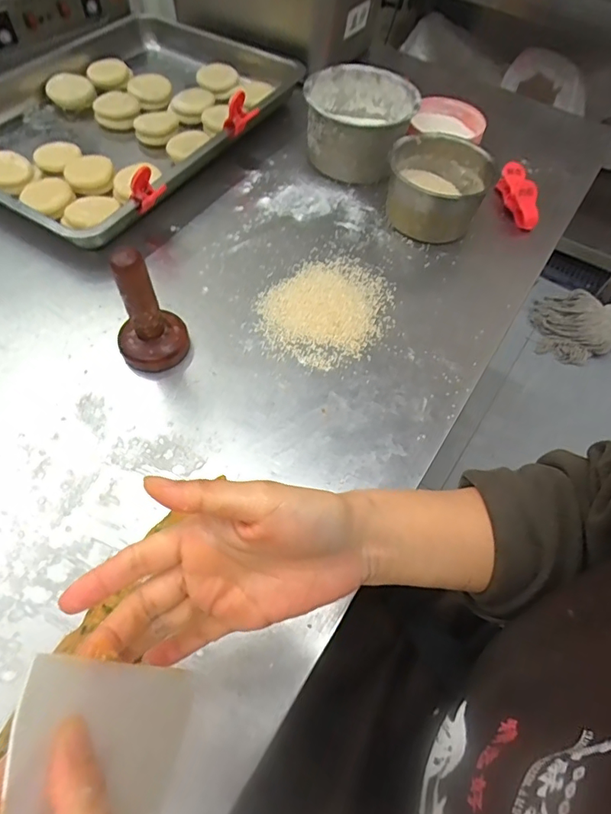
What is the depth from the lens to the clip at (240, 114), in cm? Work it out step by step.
Edge pixels: (257, 108), (232, 135)
Real size across the view ≈ 4.9 cm
Apparent size = √((257 - 232)² + (135 - 108)²) = 37 px
Focal length ≈ 490 px
Distance = focal length × real size / apparent size = 490 × 4.9 / 37 = 64.9 cm
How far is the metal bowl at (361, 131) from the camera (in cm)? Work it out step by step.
Edge pixels: (361, 64), (361, 184)
Real size across the view ≈ 16.9 cm
Apparent size = 184 - 64 = 120 px
Distance = focal length × real size / apparent size = 490 × 16.9 / 120 = 69.0 cm
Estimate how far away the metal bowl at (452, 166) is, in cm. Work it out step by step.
Edge pixels: (389, 180), (495, 180)
Real size across the view ≈ 13.9 cm
Apparent size = 495 - 389 = 106 px
Distance = focal length × real size / apparent size = 490 × 13.9 / 106 = 64.3 cm
